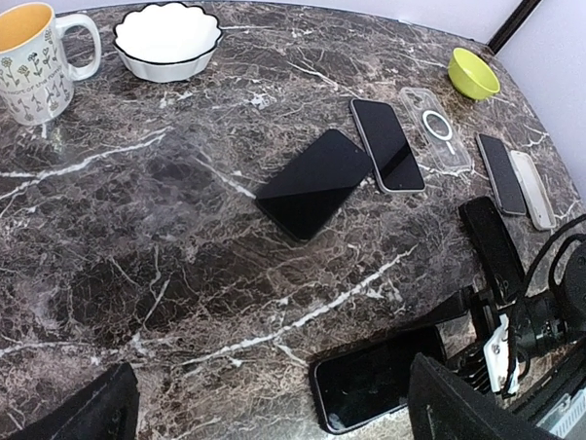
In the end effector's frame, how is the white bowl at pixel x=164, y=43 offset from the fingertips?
0.142 m left, 0.128 m up and 0.392 m forward
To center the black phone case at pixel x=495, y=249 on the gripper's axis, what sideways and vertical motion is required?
0.309 m right and 0.119 m down
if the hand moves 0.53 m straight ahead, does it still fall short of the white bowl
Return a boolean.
False
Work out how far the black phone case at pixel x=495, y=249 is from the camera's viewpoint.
~0.380 m
